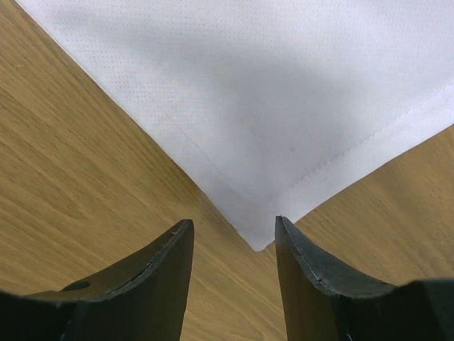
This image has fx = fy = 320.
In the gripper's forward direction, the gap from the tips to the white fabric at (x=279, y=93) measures 0.032 m.
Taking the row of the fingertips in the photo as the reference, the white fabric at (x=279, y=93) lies above it.
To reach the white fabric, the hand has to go right.
